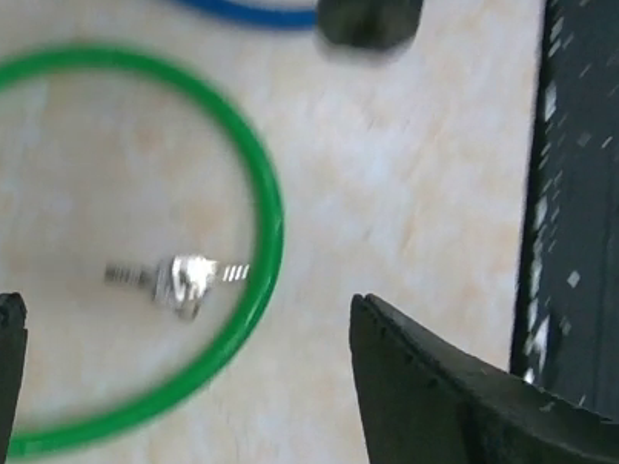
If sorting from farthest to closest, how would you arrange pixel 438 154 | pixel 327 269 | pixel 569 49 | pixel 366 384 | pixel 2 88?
pixel 569 49, pixel 438 154, pixel 327 269, pixel 2 88, pixel 366 384

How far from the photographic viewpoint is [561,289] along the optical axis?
38.6cm

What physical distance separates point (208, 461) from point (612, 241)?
24.9 centimetres

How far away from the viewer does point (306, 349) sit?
34.1 centimetres

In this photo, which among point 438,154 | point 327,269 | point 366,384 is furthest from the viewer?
point 438,154

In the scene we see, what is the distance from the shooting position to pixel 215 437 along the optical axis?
12.70 inches

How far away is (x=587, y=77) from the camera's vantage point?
40.4 cm

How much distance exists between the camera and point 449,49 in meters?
0.383

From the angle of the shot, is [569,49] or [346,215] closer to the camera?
[346,215]

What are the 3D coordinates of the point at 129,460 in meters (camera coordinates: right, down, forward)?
(-0.086, 0.110, 0.308)

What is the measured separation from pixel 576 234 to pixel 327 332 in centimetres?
15.1

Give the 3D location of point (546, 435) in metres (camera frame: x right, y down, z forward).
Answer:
(0.026, 0.023, 0.082)

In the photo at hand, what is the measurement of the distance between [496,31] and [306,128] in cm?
12.6

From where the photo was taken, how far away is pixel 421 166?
371 mm

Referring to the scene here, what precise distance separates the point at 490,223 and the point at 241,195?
0.450 ft

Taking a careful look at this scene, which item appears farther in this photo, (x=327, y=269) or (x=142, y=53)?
(x=327, y=269)

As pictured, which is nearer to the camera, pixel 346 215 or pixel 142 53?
pixel 142 53

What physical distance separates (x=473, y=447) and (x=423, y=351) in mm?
25

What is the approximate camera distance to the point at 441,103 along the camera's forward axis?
1.241 feet

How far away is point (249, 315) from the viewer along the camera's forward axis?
32.5cm

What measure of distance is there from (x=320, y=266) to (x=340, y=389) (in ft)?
0.206

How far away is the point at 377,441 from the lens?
0.434 feet

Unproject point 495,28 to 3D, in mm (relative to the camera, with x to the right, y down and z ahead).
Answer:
(101, -114, 393)
